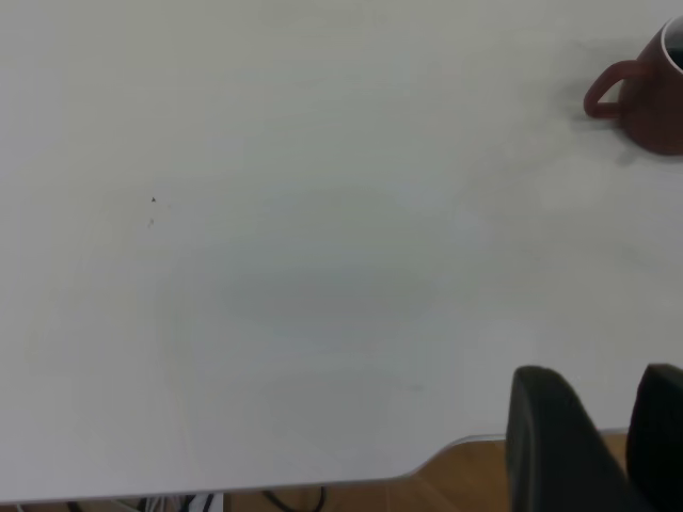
Q1. Compare the depth of the surface at 90,114 and the surface at 261,418; which is closer to the camera?
A1. the surface at 261,418

Q2. What is the distance between the camera and the surface at 240,146?
A2. ~585 mm

Q3. Can you tell how far the cup near 646,101 is from the camera?
A3. ~542 mm

Q4. How far off is the surface at 143,244 from whoever took this picture?
A4. ~544 mm

Q5. does the surface at 652,298 exceed 300 mm in distance from the camera
True or false?
A5. true

